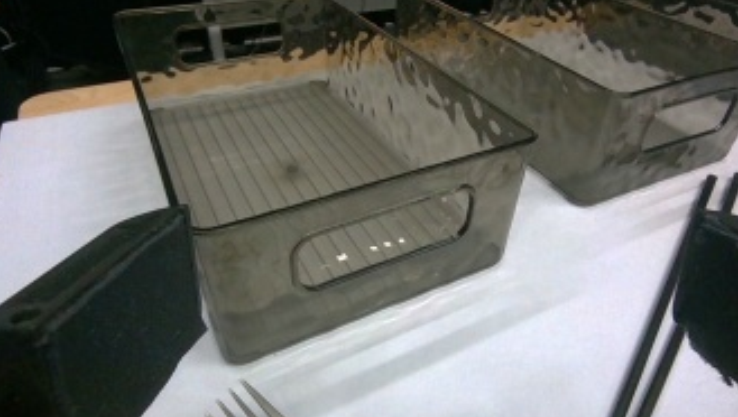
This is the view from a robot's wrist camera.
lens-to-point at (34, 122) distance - 37.5 centimetres
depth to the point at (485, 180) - 21.3 centimetres
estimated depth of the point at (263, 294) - 19.2 centimetres
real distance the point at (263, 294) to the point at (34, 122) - 29.5 centimetres
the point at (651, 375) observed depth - 20.7 centimetres
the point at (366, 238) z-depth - 27.2 centimetres
